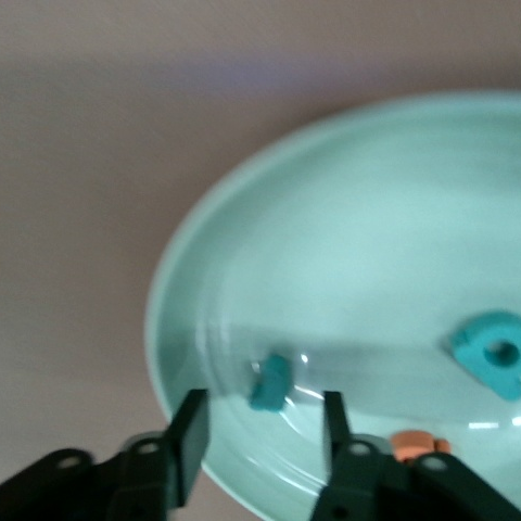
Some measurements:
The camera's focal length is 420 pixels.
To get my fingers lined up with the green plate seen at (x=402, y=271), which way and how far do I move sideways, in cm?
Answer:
Should be 4.6cm to the right.
